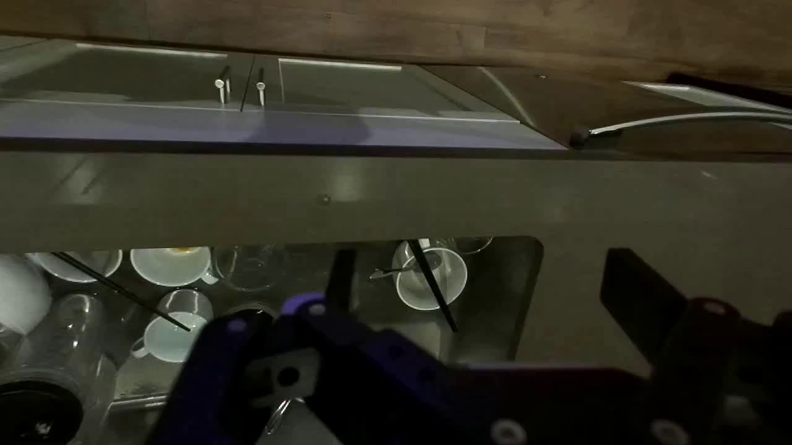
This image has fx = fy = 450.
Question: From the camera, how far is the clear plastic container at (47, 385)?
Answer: 48.3 cm

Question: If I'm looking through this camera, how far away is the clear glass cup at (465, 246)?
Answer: 68.9 cm

